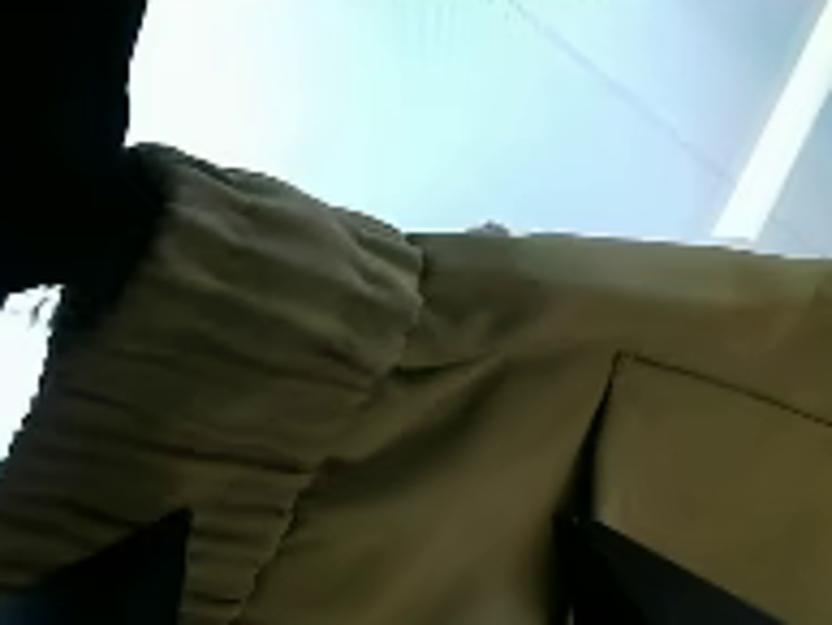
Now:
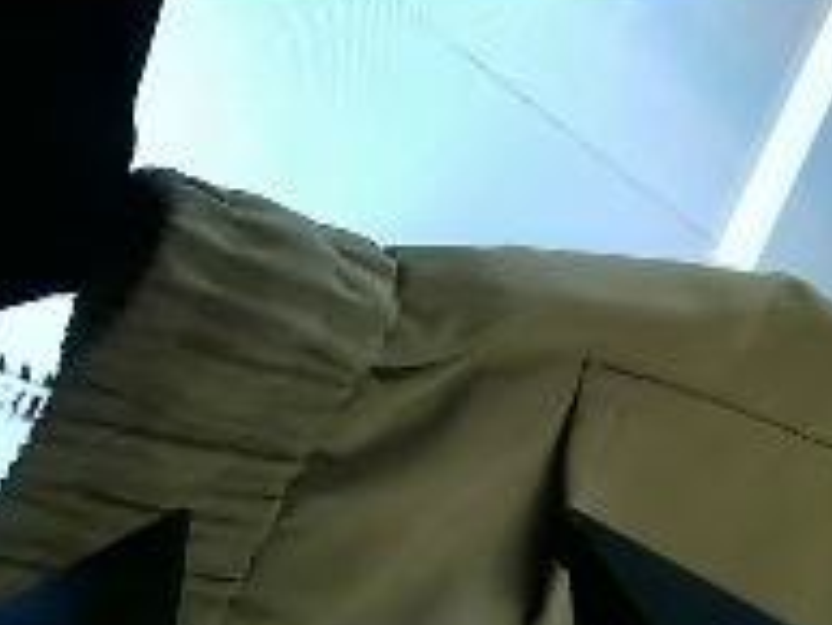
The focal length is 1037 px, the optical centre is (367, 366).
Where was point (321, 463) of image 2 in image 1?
[334, 472]
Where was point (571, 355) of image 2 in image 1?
[603, 349]
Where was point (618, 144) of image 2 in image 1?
[654, 117]
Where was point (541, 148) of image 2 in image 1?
[571, 121]
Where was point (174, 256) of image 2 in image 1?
[172, 249]
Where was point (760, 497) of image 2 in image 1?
[795, 494]
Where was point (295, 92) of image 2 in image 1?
[306, 58]
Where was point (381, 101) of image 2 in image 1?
[400, 68]
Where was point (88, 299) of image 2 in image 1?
[76, 289]
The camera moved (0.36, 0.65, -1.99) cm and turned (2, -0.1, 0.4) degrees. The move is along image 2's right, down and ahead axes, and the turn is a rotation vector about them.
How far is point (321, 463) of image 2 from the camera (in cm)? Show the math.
Same point in image 1: (334, 472)
Lens distortion: small
Without the rotation = (334, 472) rotated by (-2, 0.1, -0.4) degrees = (337, 509)
Shift in y = 509 - 463 = 46 px
Pixels from centre = 509 - 366 = 143 px
Depth = (focal length * move down - pixels from centre * move ahead) / shift = (1037 * 0.65 - 143 * (-1.99)) / 46 = (674.05 - (-284.57)) / 46 = 958.62 / 46 = 20.8 cm
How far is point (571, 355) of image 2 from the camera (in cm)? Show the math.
Same point in image 1: (603, 349)
Lens distortion: small
Without the rotation = (603, 349) rotated by (-2, 0.1, -0.4) degrees = (605, 384)
Shift in x = 605 - 571 = 34 px
Pixels from centre = 605 - 367 = 238 px
Depth = (focal length * move right - pixels from centre * move ahead) / shift = (1037 * 0.36 - 238 * (-1.99)) / 34 = (373.32 - (-473.62)) / 34 = 846.94 / 34 = 24.9 cm
